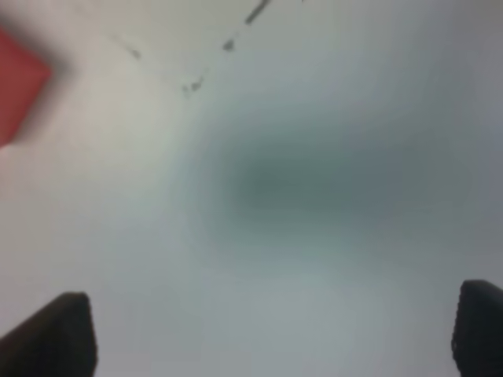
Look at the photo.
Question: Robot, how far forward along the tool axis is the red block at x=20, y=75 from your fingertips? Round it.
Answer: Estimated 0.10m.

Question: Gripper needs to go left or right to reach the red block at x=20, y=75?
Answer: Left, no doubt.

